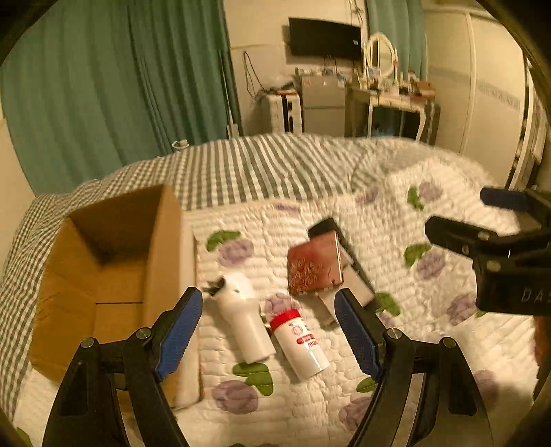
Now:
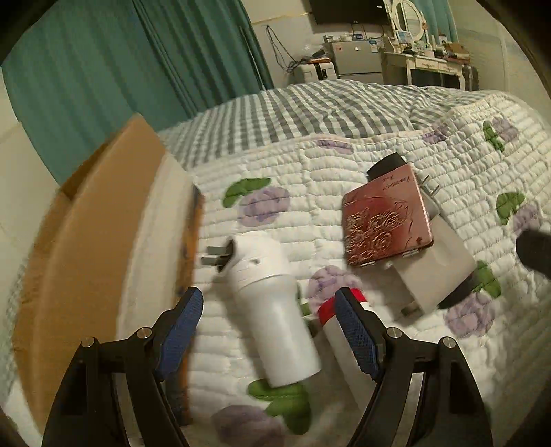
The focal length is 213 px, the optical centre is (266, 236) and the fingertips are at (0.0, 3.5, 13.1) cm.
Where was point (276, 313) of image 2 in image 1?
[248, 320]
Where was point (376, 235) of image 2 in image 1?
[308, 276]
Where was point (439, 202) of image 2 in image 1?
[357, 253]
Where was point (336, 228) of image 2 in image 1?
[283, 269]
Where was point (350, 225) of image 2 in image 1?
[292, 268]
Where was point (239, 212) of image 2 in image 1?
[218, 255]
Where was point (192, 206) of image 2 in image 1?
[194, 250]
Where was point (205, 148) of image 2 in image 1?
[187, 195]
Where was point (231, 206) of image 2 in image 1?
[213, 250]
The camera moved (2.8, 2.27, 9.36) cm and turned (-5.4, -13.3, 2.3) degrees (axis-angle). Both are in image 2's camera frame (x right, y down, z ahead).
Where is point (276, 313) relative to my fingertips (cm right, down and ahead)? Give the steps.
Match in image 1: (248, 320)
Lens distortion: small
With the camera's turn undone = (248, 320) rotated by (5.4, 13.3, -2.3) degrees = (300, 298)
Shift in x = 300 - 276 = 24 px
Pixels from centre = 300 - 266 = 34 px
Depth = (focal length * move right - pixels from centre * move ahead) / shift = (213 * 2.8 - 34 * 9.36) / 24 = (596.4 - 318.24) / 24 = 278.16 / 24 = 11.6 cm
Right of the camera ≈ 0.6 cm
Down from the camera ≈ 4.4 cm
From the fingertips = (right, down, depth) - fingertips = (0.6, 4.4, 11.6) - (0.0, 3.5, 13.1) = (0.6, 0.9, -1.5) cm
Between the fingers? yes
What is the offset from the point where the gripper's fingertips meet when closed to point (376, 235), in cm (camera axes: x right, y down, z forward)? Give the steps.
Match in image 1: (308, 276)
Lens distortion: too large to triangulate
Depth ≈ 14.0 cm
Right of the camera ≈ 8.0 cm
Down from the camera ≈ 0.0 cm
From the fingertips = (right, down, depth) - fingertips = (8.0, 0.0, 14.0) - (0.0, 3.5, 13.1) = (8.0, -3.5, 0.9) cm
Between the fingers? no
